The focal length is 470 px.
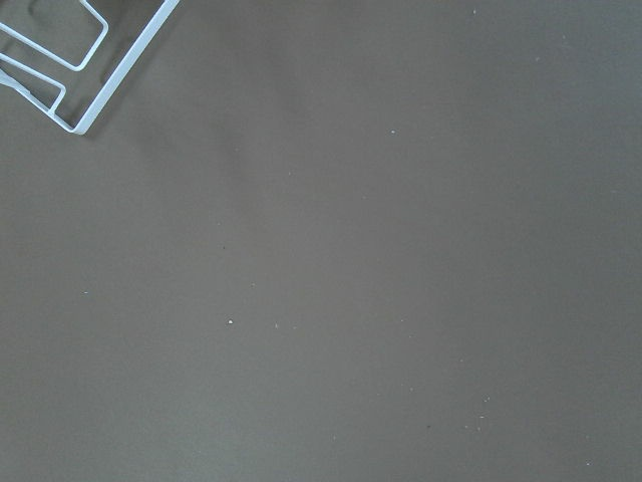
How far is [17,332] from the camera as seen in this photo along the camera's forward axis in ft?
1.303

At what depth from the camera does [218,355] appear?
388 mm

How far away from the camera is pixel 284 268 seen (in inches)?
14.95

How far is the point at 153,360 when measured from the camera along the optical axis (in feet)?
1.285

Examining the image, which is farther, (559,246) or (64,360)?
(64,360)

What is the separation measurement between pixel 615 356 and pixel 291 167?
0.298 m

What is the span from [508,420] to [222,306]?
250mm

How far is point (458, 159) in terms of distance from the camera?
366mm

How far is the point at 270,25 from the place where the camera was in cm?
36.7

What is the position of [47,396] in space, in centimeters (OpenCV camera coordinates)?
(-23.5, 13.1, 39.9)

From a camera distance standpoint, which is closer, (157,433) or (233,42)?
(233,42)

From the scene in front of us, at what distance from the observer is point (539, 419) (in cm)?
37.5

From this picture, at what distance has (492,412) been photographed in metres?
0.377

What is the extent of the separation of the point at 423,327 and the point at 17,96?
38.3 cm

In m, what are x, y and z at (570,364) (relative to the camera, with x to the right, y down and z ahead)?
(0.198, 0.096, 0.371)

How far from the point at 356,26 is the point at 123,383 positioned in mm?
348

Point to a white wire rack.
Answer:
(61, 61)

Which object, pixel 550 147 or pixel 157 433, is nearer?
pixel 550 147
